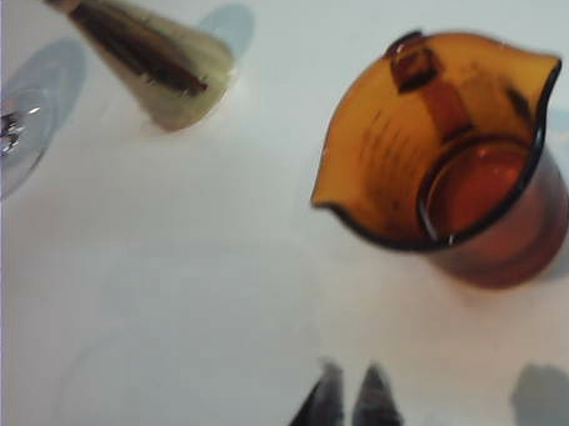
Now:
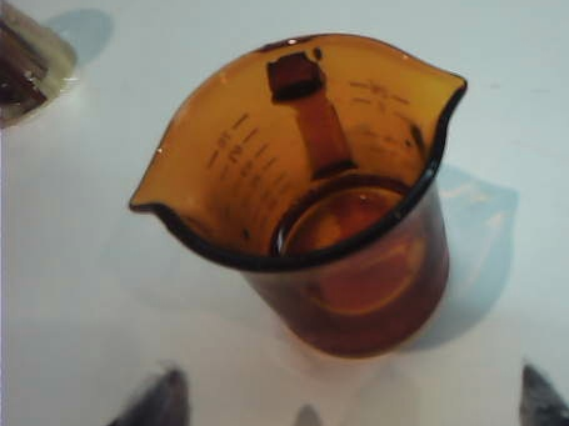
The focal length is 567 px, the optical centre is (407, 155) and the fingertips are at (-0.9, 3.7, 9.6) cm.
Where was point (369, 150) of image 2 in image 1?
[484, 115]
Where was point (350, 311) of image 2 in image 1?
[489, 260]
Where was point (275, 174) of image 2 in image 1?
[411, 149]
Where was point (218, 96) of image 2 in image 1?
[357, 103]
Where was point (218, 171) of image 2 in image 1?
[367, 162]
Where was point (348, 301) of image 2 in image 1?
[486, 253]
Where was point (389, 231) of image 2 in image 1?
[512, 205]
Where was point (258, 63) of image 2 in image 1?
[383, 68]
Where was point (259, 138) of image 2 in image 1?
[394, 124]
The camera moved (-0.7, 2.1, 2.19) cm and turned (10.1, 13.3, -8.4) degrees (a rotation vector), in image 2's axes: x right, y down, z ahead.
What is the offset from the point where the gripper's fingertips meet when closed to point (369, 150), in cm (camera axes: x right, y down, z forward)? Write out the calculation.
Match in image 1: (484, 115)
Lens distortion: small
With the camera's turn undone = (484, 115) rotated by (-10.1, -13.3, 8.4) degrees = (350, 217)
Disparity in y = 217 - 150 = 67 px
Pixels from centre = 217 - 155 = 62 px
Depth = (focal length * move down - pixels from centre * move ahead) / disparity = (567 * 2.1 - 62 * 2.19) / 67 = (1190.7 - 135.78) / 67 = 1054.92 / 67 = 15.7 cm
Right of the camera = (x - centre x) * depth / focal length = (369 - 407) * 15.7 / 567 = -1.1 cm
Down from the camera = (y - centre y) * depth / focal length = (150 - 155) * 15.7 / 567 = -0.1 cm
Offset = (right, down, depth) - fingertips = (-1.1, -0.1, 15.7) - (-0.9, 3.7, 9.6) = (-0.2, -3.8, 6.1) cm
Would closing now pinch that exact spot? no
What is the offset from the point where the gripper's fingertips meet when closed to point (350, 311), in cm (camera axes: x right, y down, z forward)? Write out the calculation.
Match in image 1: (489, 260)
Lens distortion: small
With the camera's turn undone = (489, 260) rotated by (-10.1, -13.3, 8.4) degrees = (333, 369)
Disparity in y = 369 - 311 = 58 px
Pixels from centre = 369 - 155 = 214 px
Depth = (focal length * move down - pixels from centre * move ahead) / disparity = (567 * 2.1 - 214 * 2.19) / 58 = (1190.7 - 468.66) / 58 = 722.04 / 58 = 12.4 cm
Right of the camera = (x - centre x) * depth / focal length = (350 - 407) * 12.4 / 567 = -1.2 cm
Down from the camera = (y - centre y) * depth / focal length = (311 - 155) * 12.4 / 567 = 3.4 cm
Offset = (right, down, depth) - fingertips = (-1.2, 3.4, 12.4) - (-0.9, 3.7, 9.6) = (-0.3, -0.3, 2.8) cm
Would closing now pinch that exact spot? no
